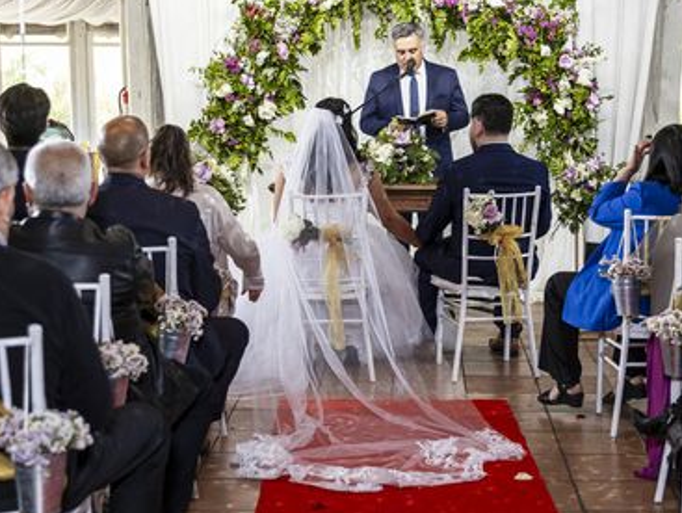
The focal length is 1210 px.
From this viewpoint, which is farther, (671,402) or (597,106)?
(597,106)

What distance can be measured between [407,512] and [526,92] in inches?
156

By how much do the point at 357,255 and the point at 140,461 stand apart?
9.27 ft

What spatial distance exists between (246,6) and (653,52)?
113 inches

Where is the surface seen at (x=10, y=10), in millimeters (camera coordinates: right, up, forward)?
(-2921, 2176, 10925)

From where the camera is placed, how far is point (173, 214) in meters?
4.11

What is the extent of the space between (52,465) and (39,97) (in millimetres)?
2196

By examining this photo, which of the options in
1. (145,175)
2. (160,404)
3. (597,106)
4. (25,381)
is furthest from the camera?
(597,106)

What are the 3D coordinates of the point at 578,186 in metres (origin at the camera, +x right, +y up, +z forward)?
(1.41, 0.41, 7.13)

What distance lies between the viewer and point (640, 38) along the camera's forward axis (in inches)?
297

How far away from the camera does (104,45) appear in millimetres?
12906

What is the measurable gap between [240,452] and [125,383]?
1522mm

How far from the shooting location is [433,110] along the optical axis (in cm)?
700

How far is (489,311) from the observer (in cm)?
704

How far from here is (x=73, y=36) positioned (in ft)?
41.8

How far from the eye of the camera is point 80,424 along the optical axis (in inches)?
103

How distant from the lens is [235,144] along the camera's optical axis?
7.49 meters

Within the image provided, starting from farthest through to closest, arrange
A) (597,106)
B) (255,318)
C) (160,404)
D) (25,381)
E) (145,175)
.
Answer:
(597,106), (255,318), (145,175), (160,404), (25,381)

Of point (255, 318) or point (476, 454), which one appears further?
point (255, 318)

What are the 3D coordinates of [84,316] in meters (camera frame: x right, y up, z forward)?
(-0.58, -0.14, 2.78)

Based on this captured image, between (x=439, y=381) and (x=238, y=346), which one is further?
(x=439, y=381)

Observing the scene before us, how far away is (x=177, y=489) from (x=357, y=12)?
14.2 ft

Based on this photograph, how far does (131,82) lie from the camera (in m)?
8.60
